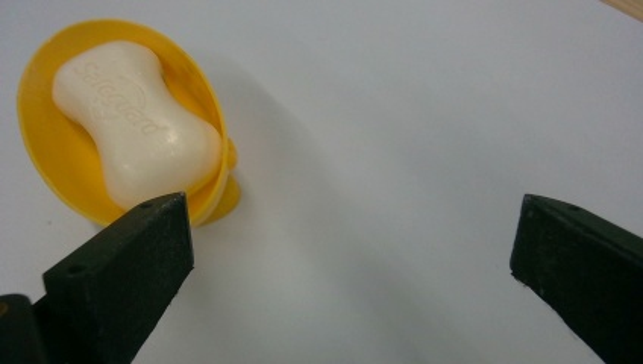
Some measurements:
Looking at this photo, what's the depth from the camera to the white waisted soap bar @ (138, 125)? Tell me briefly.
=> Depth: 13.5cm.
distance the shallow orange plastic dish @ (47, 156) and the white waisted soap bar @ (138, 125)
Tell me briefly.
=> Straight line: 4.3cm.
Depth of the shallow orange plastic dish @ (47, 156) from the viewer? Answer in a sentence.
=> The shallow orange plastic dish @ (47, 156) sits about 13.9cm away.
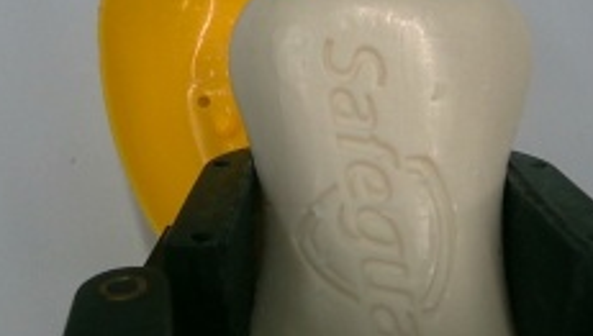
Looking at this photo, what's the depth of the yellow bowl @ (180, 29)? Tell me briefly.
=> Depth: 16.1cm.
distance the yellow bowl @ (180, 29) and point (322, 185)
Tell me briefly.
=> Straight line: 9.6cm.
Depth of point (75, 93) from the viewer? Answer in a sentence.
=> Point (75, 93) sits about 20.1cm away.
